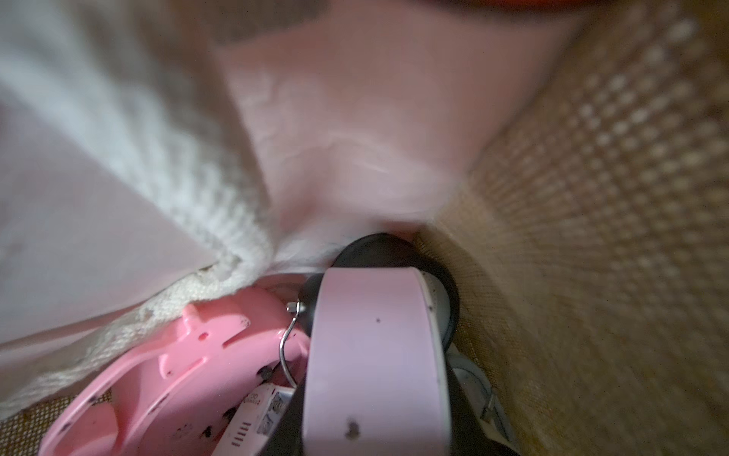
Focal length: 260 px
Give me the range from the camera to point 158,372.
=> 0.099 m.
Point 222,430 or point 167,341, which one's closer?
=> Point 167,341.
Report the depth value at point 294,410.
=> 0.065 m.
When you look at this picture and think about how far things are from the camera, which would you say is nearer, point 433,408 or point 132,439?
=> Point 433,408.
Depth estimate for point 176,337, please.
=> 0.095 m.
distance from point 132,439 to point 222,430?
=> 0.053 m.
